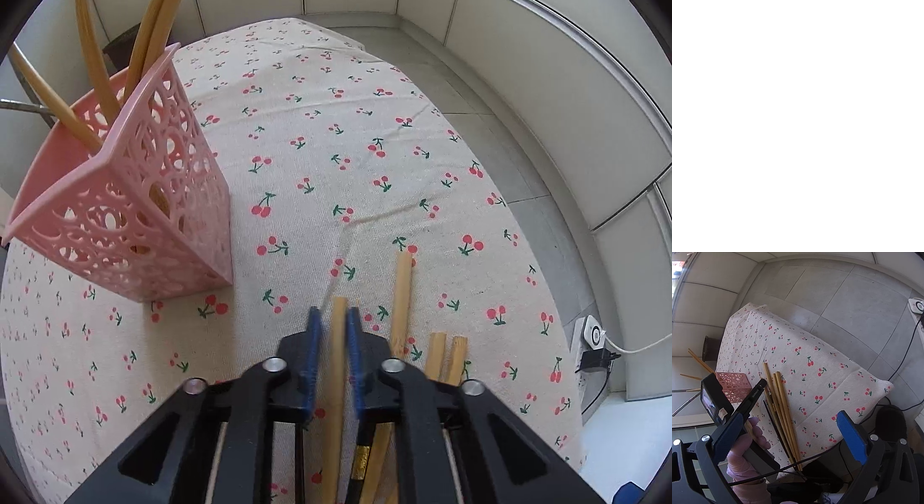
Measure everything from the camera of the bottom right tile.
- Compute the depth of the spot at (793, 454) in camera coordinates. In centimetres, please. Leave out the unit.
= 23.1
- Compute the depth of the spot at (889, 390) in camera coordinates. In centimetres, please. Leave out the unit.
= 14.3
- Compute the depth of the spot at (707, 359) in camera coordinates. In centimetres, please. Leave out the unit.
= 88.2
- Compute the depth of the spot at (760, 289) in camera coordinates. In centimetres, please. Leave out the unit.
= 79.2
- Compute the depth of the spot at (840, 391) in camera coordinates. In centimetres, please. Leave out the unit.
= 17.8
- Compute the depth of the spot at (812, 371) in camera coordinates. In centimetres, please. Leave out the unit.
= 20.9
